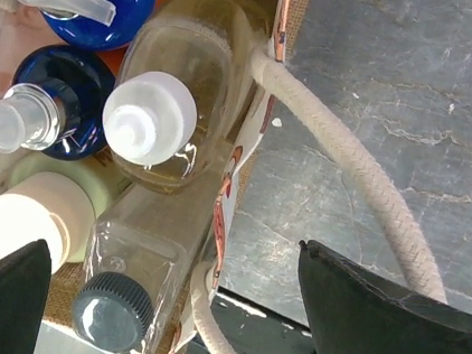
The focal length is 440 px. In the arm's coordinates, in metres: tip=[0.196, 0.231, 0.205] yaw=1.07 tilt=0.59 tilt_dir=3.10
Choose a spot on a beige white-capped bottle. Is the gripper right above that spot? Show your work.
Beige white-capped bottle: at (26, 230)
Going straight down, the gripper lands at: (213, 193)
Gap right in the image: about -0.086 m
Gap up in the image: about -0.018 m
Image right, in the arm's axes = (cos(yaw), sin(yaw)) = (cos(1.07), sin(1.07)) = (0.480, 0.877)
Image up, in the arm's axes = (-sin(yaw), cos(yaw)) = (-0.877, 0.480)
Move = gap right * image right + gap up * image up = -0.086 * (0.480, 0.877) + (-0.018) * (-0.877, 0.480) = (-0.025, -0.084) m
New position = tip + move = (0.196, 0.231) + (-0.025, -0.084) = (0.171, 0.147) m
Length of the move = sqrt((-0.025)^2 + (-0.084)^2) = 0.088 m
Lined up (within 0.02 m)? 0.088 >= 0.02, so no
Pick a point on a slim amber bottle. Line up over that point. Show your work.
Slim amber bottle: at (178, 72)
Going straight down, the gripper lands at: (213, 193)
Gap right in the image: about -0.010 m
Gap up in the image: about 0.057 m
Image right, in the arm's axes = (cos(yaw), sin(yaw)) = (cos(1.07), sin(1.07)) = (0.480, 0.877)
Image up, in the arm's axes = (-sin(yaw), cos(yaw)) = (-0.877, 0.480)
Move = gap right * image right + gap up * image up = -0.010 * (0.480, 0.877) + 0.057 * (-0.877, 0.480) = (-0.055, 0.019) m
New position = tip + move = (0.196, 0.231) + (-0.055, 0.019) = (0.141, 0.250) m
Length of the move = sqrt((-0.055)^2 + 0.019^2) = 0.058 m
Already lined up (within 0.02 m)? 0.058 >= 0.02, so no
